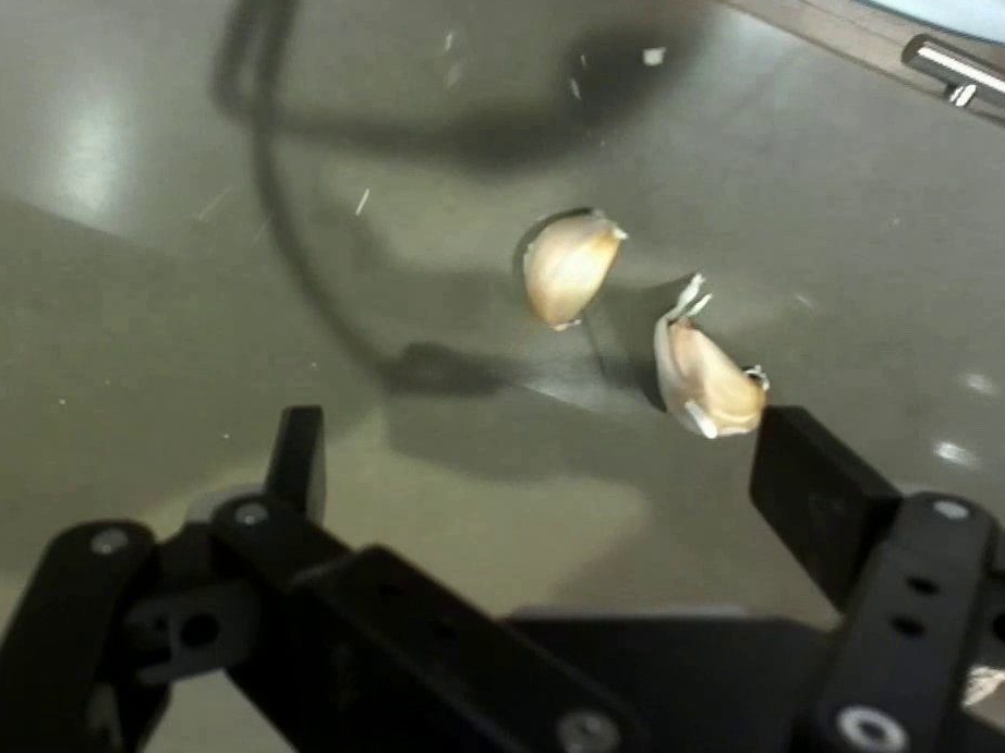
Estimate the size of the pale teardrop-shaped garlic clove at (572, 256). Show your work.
Real size ≈ 2.8 cm
Opposite edges: (533, 309), (602, 216)
Size in pixels = √((602 - 533)² + (309 - 216)²) = 116 px
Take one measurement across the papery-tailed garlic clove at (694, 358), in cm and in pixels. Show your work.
Real size ≈ 3.9 cm
Opposite edges: (665, 313), (742, 434)
Size in pixels = √((742 - 665)² + (434 - 313)²) = 143 px
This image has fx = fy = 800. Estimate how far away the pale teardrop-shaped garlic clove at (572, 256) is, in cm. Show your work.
Depth = focal length · real size / size in pixels = 800 · 2.8 / 116 = 19.3 cm
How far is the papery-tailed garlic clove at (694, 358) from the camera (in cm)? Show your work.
Depth = focal length · real size / size in pixels = 800 · 3.9 / 143 = 21.8 cm
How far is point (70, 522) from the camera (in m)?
0.249
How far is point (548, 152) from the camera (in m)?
0.191
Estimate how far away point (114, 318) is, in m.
0.217
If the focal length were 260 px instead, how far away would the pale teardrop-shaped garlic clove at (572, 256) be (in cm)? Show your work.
Depth = focal length · real size / size in pixels = 260 · 2.8 / 116 = 6.3 cm
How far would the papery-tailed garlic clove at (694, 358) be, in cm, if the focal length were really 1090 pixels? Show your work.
Depth = focal length · real size / size in pixels = 1090 · 3.9 / 143 = 29.7 cm
